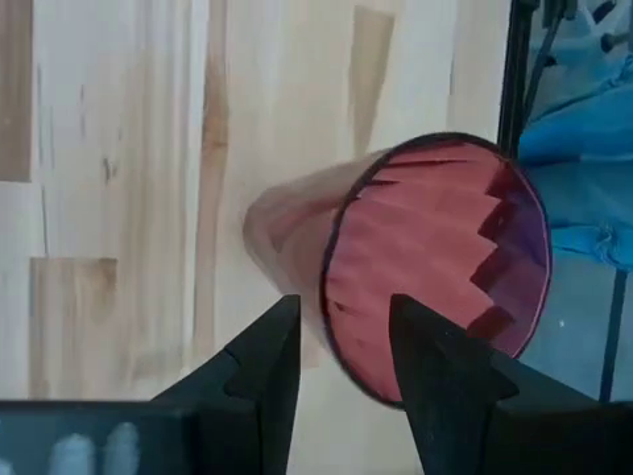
<question>Is the point at [336, 368] farther from the camera than the point at [103, 285], or is it the other way around?</question>
<answer>point at [336, 368]</answer>
<question>I need the actual distance from the point at [493, 90] to the point at [103, 285], not the on-screen one. Measure in millimetres.</question>
<answer>315</answer>
<question>Camera distance of the point at [389, 94]? Measure in millimetres.</question>
<answer>303</answer>
<question>Straight-line distance, the point at [463, 85] to the point at [336, 368]? Measure in millimetres.</question>
<answer>234</answer>
<question>Looking at this photo, what's the depth of the point at [405, 63]? Measure in millimetres.</question>
<answer>306</answer>
